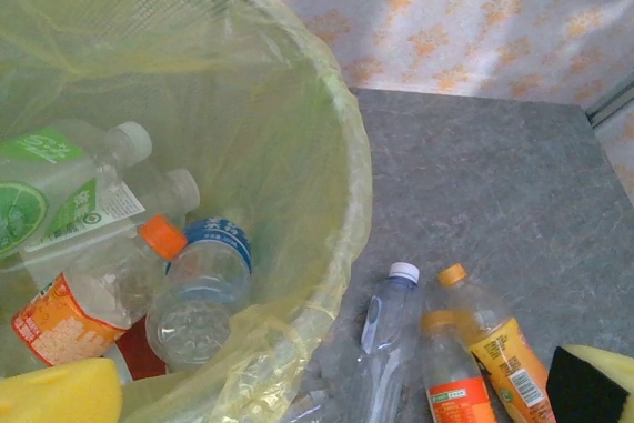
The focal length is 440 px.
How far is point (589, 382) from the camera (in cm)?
8.0
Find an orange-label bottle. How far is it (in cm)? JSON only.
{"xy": [463, 418], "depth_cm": 40.3}
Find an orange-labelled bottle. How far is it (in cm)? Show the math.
Pixel: (489, 329)
Endpoints: (486, 370), (528, 345)
Size in pixels = sqrt((528 - 486)^2 + (370 - 345)^2) = 49 px
Actual size: about 5.1 cm
Distance = focal length * actual size / size in pixels = 440 * 5.1 / 49 = 45.8 cm
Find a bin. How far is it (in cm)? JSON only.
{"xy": [106, 33], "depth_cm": 27.5}
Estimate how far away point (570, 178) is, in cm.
68.7
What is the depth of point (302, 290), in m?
0.184
